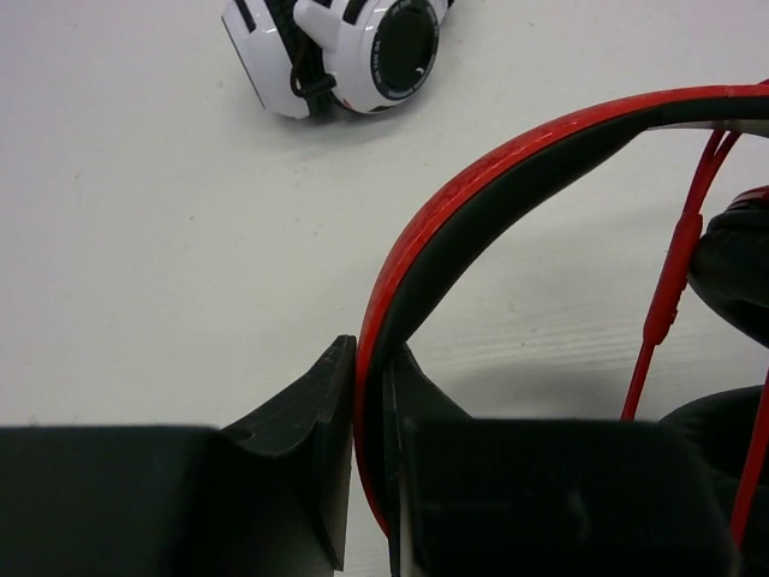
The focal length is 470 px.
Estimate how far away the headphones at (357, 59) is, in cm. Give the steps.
Real size ≈ 13.3 cm
Edges: (240, 59), (435, 59)
Size in the image = 435 − 240 = 195 px
Depth = focal length × real size ÷ size in the image = 470 × 13.3 ÷ 195 = 32.1 cm
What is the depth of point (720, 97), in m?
0.102
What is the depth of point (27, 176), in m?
0.399
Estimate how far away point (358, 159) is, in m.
0.352
